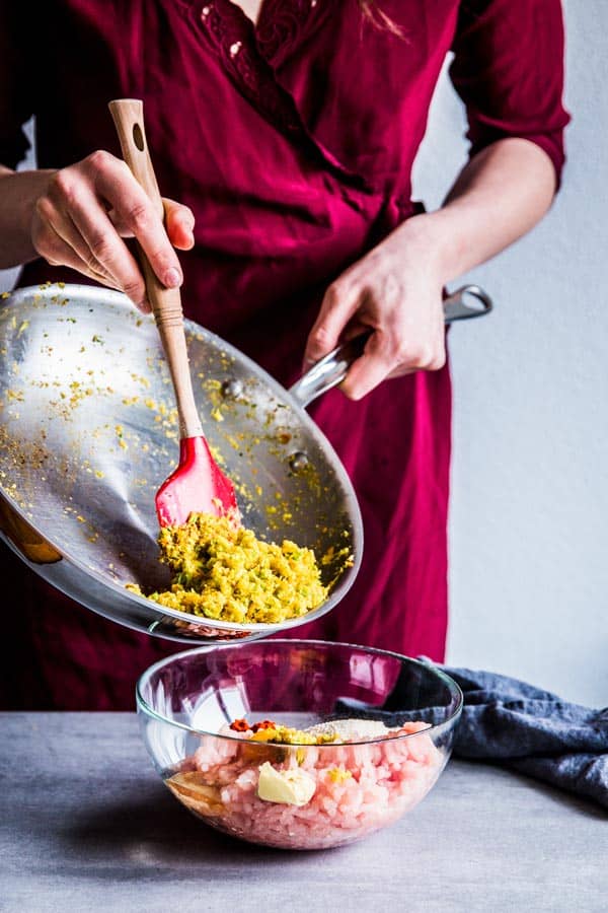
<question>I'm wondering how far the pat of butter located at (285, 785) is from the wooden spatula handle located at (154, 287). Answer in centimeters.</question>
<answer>36.0 centimeters.</answer>
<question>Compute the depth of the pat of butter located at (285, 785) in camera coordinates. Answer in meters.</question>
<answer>0.999 meters.</answer>
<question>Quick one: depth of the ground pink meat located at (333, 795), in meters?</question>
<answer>1.010 meters.</answer>
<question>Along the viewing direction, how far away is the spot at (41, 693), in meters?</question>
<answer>1.482 meters.</answer>
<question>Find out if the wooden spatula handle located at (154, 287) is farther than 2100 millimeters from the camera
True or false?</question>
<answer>False.</answer>
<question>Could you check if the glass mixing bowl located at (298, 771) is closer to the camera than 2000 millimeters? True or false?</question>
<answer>True.</answer>
